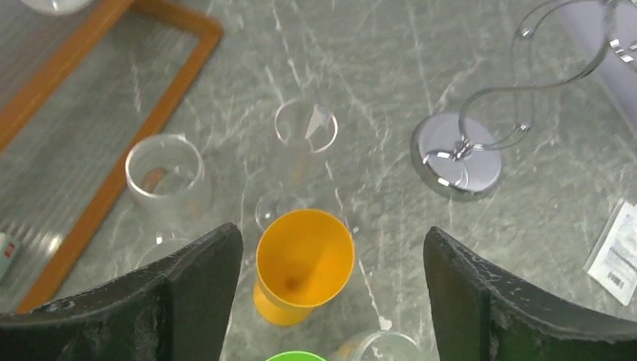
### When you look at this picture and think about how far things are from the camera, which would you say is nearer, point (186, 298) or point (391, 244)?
point (186, 298)

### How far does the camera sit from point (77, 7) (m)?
0.421 m

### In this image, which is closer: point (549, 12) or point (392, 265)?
point (392, 265)

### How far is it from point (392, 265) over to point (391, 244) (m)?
0.028 m

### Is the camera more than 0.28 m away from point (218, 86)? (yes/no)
yes

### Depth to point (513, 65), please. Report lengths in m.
0.739 m

